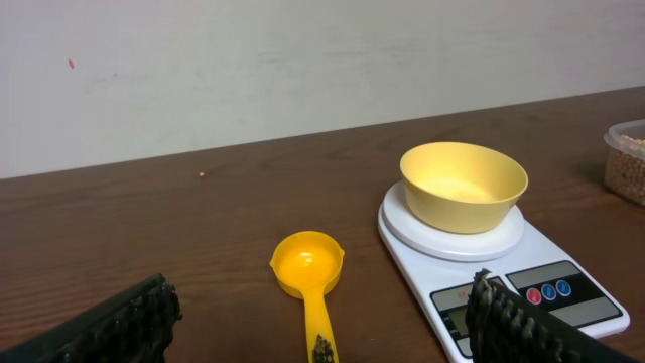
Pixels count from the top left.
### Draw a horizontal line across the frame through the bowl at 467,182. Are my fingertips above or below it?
below

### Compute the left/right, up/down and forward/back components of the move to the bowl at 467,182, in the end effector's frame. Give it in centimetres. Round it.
16 centimetres to the right, 9 centimetres down, 26 centimetres forward

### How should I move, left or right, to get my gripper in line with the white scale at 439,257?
right

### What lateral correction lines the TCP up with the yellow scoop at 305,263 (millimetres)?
19 millimetres to the left

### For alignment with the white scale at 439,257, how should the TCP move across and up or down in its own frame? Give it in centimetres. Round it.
10 centimetres to the right, 12 centimetres down

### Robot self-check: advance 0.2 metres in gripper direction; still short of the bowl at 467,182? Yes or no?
yes

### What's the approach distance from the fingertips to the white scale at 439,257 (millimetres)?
166 millimetres

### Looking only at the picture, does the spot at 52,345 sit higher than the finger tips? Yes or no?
no

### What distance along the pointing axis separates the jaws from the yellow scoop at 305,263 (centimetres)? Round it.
19 centimetres

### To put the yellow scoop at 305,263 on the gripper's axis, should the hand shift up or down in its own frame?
down

